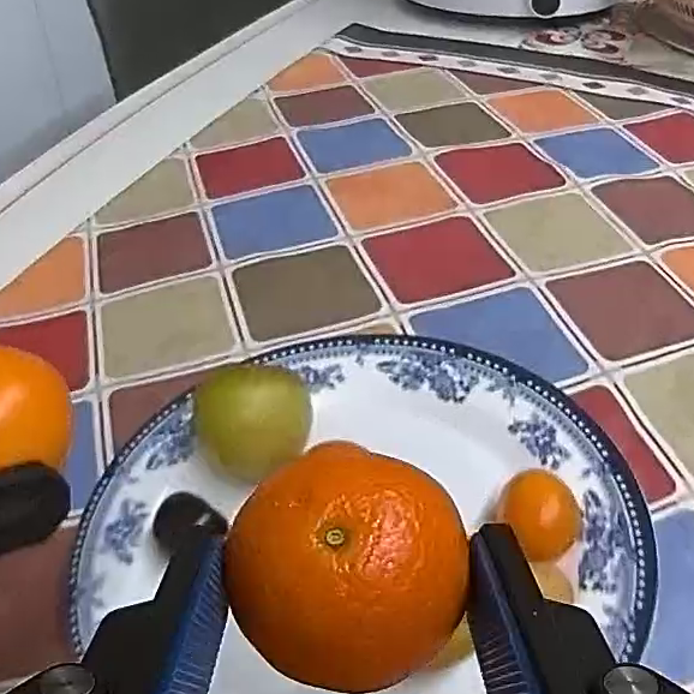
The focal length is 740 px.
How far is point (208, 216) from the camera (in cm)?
45.6
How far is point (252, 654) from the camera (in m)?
0.244
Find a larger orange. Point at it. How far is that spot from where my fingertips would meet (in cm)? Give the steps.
Where the fingertips would meet: at (352, 550), depth ≈ 12.9 cm
Larger orange: at (345, 545), depth ≈ 10.4 cm
Forward = object depth − fingertip depth = 10.4 − 12.9 = -2.5 cm
Right of the fingertips ≈ -0.1 cm
Down from the fingertips ≈ -0.8 cm
Straight-line distance = √(forward² + right² + down²) = √((-2.5)² + (-0.1)² + (-0.8)²) = 2.6 cm
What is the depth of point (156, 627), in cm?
8.9
